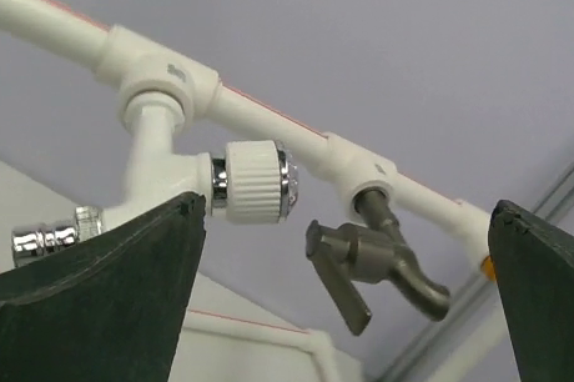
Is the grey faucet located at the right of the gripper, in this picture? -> yes
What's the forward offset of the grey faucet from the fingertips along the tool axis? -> It's 0.031 m.
